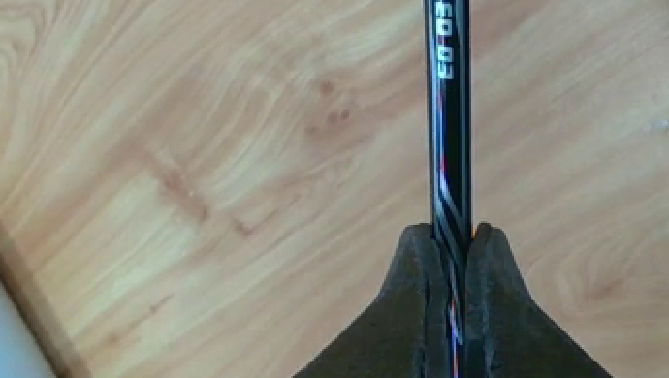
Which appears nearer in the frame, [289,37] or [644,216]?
[644,216]

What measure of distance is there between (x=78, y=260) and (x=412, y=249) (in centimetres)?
31.4

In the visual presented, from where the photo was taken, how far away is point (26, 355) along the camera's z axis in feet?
1.433

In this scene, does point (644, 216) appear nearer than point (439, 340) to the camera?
No

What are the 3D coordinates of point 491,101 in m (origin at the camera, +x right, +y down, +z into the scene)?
(0.050, -0.028, 0.264)

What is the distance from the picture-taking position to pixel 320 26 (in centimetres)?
29.0

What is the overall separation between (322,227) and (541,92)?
107mm

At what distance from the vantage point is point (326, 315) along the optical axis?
339 mm

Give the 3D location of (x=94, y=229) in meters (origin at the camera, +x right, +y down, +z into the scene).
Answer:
(-0.105, 0.018, 0.399)

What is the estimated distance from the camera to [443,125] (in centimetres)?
13.7

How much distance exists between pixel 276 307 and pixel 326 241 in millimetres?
45

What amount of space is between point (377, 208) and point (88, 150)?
0.144 metres

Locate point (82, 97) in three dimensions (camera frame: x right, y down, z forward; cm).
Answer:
(-10.4, -3.9, 37.0)

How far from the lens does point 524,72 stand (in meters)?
0.254

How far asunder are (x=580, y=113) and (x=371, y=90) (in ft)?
0.244

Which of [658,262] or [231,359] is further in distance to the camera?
[231,359]

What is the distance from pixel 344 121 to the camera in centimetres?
29.9

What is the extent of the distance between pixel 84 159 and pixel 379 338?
0.313 meters

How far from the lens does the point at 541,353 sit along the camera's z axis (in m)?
0.088

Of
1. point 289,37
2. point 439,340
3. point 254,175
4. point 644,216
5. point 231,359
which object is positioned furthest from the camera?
point 231,359

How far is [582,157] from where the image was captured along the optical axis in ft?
0.830

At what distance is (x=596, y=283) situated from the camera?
0.267 meters

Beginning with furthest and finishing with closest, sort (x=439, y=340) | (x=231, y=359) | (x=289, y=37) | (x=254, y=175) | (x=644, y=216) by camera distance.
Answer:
1. (x=231, y=359)
2. (x=254, y=175)
3. (x=289, y=37)
4. (x=644, y=216)
5. (x=439, y=340)
